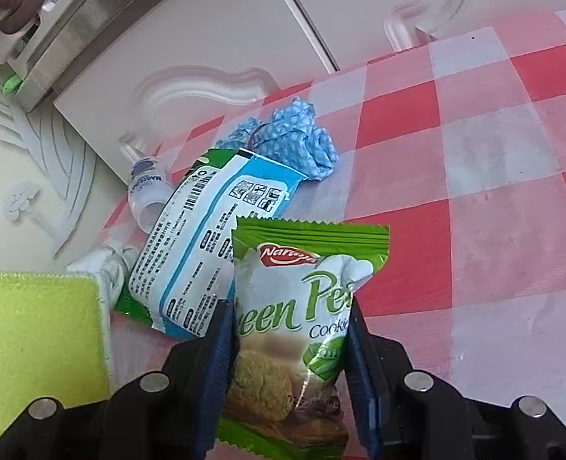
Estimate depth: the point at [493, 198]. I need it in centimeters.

about 14.8 centimeters

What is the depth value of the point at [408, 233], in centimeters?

about 16.5 centimeters

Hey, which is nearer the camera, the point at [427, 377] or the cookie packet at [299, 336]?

the point at [427, 377]

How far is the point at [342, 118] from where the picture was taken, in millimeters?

about 262 millimeters

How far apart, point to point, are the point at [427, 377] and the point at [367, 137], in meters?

about 0.178 meters

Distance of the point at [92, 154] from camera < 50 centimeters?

no

